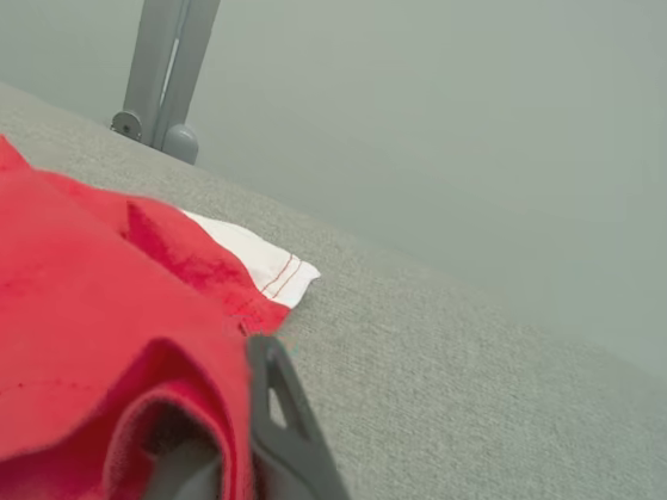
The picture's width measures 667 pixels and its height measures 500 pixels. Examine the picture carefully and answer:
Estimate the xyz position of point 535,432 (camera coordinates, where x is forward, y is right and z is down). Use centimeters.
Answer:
(29.3, 9.4, 8.7)

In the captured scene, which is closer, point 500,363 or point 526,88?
point 500,363

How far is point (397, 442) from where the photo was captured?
0.24 metres

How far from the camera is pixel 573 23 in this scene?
22.59 inches

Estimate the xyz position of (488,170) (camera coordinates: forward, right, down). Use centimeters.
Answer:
(64.6, 15.3, -7.9)

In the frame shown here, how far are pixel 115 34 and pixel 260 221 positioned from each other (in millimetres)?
386

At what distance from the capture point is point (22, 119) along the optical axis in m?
0.32

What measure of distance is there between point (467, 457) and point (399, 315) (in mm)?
87

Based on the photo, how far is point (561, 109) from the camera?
60.9cm

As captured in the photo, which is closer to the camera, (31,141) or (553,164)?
(31,141)

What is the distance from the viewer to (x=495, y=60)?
595mm

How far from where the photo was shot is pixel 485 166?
645 mm

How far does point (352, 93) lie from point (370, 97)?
0.060ft

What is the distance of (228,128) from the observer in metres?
0.66

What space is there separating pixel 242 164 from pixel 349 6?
0.20 m

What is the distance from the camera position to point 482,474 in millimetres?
252

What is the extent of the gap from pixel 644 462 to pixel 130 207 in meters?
0.28

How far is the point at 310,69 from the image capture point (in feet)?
2.03

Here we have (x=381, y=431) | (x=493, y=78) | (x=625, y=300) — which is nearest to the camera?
(x=381, y=431)

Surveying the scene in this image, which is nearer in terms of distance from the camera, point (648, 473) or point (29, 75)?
point (648, 473)

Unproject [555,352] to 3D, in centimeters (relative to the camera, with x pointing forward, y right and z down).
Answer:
(36.9, 12.8, 6.1)

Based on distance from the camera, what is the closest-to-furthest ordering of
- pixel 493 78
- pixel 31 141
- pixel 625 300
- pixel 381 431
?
pixel 381 431, pixel 31 141, pixel 493 78, pixel 625 300

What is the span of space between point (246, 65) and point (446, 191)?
248 millimetres
